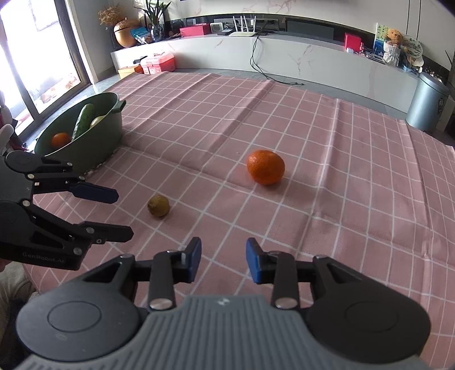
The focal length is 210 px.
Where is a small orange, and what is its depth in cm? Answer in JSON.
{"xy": [264, 165], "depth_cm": 24.0}
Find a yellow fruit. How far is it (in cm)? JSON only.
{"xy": [158, 206], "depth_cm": 24.1}
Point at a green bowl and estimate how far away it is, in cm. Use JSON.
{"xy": [92, 148], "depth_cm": 28.7}
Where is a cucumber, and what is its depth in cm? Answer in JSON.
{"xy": [87, 113], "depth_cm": 33.6}
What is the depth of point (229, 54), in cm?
147.8
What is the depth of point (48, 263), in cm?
10.2
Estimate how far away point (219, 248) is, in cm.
22.2
